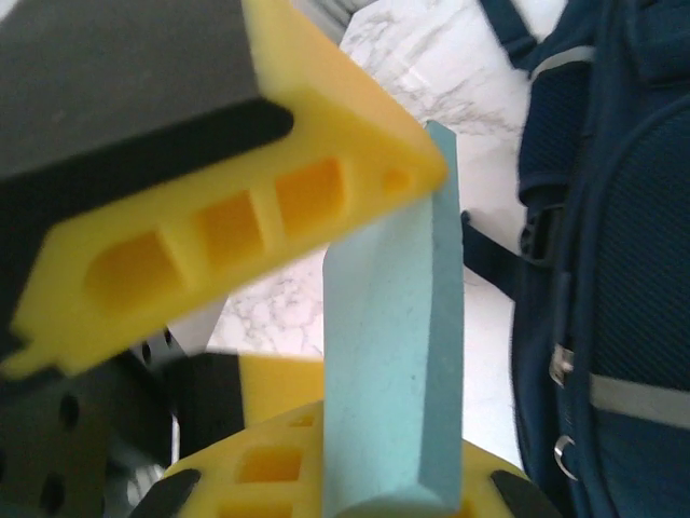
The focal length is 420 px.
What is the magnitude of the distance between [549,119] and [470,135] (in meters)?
0.13

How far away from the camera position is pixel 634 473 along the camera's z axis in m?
0.12

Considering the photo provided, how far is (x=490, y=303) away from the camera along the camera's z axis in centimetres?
28.0

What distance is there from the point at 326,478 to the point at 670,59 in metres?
0.19

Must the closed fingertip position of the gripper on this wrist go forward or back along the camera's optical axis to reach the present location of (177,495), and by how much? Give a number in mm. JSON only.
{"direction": "back", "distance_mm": 37}

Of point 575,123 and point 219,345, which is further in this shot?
point 219,345

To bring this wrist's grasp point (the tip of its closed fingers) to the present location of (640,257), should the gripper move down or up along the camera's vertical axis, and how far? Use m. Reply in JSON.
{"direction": "up", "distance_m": 0.036}

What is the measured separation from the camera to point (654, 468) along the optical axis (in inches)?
4.47

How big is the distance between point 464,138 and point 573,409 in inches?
10.65

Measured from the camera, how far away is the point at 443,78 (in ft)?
1.35

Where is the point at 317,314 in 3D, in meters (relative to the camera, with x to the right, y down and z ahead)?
(-0.030, 0.056, 0.421)

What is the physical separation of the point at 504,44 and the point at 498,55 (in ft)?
0.04

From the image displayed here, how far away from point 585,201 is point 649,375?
0.220ft

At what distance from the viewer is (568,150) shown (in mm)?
206

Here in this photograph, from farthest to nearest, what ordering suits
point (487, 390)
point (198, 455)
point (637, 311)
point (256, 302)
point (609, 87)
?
point (256, 302) → point (487, 390) → point (609, 87) → point (637, 311) → point (198, 455)

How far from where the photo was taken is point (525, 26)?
1.124ft

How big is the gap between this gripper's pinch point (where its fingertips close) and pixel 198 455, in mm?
36

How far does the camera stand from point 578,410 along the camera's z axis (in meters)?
0.13

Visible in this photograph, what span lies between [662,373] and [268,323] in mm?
414

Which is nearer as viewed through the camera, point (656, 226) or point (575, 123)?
point (656, 226)

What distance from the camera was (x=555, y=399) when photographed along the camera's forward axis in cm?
15.5

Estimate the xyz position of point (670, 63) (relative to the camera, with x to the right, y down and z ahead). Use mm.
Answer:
(119, -72, 153)

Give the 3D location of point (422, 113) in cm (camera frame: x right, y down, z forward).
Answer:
(7.4, -14.4, 41.8)

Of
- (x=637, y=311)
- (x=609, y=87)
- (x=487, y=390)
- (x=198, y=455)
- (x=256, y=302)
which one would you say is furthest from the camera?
(x=256, y=302)

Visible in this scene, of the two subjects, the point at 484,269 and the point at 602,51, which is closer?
the point at 602,51

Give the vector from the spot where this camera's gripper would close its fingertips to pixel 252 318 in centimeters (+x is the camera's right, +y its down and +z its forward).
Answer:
(-11.8, 3.9, 42.9)

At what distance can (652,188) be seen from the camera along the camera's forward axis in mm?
135
